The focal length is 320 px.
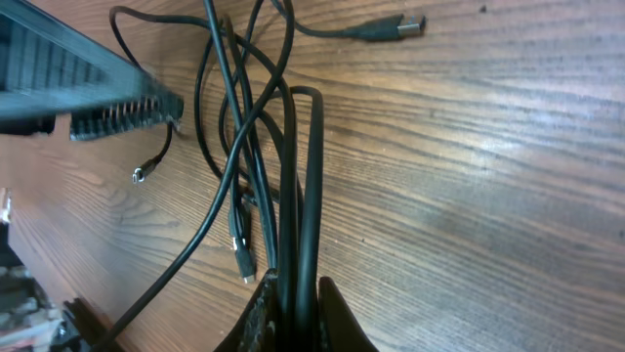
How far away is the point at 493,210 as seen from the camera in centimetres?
16.7

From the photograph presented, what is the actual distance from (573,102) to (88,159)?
553mm

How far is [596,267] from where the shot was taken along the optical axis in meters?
0.144

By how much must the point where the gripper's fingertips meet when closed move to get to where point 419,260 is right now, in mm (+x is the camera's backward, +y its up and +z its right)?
(-96, -17, 66)

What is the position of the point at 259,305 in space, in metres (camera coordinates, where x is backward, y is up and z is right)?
(-0.070, -0.029, -0.011)

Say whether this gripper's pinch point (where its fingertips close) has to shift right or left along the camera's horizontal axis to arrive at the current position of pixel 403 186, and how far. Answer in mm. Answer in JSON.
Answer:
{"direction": "right", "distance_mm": 58}

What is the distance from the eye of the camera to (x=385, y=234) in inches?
7.97

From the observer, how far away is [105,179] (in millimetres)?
434

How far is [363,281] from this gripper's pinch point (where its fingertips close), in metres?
0.128

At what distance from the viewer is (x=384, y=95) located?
201 millimetres

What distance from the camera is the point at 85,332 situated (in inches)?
16.83

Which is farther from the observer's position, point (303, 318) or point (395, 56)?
point (395, 56)

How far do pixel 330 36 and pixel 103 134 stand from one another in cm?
17.3

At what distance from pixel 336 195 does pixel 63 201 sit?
1.740 feet

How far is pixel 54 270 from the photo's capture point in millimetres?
563

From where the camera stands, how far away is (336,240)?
223 mm

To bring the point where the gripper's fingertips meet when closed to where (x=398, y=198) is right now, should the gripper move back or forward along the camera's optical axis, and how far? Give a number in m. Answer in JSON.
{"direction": "forward", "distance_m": 0.102}

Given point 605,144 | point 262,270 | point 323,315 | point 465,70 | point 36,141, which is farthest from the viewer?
point 36,141

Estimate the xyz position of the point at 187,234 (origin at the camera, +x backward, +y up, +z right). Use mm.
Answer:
(-326, -62, -127)

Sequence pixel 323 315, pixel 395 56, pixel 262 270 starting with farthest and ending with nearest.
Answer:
pixel 262 270 → pixel 395 56 → pixel 323 315

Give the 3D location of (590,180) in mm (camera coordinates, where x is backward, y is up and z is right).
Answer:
(-144, -3, 129)

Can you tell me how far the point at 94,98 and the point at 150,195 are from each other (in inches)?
9.17

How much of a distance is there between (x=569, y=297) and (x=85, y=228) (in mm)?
571

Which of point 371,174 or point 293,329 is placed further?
point 371,174

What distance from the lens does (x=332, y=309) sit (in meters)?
0.070

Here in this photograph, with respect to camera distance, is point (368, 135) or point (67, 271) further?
point (67, 271)

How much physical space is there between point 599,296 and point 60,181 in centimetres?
68.6
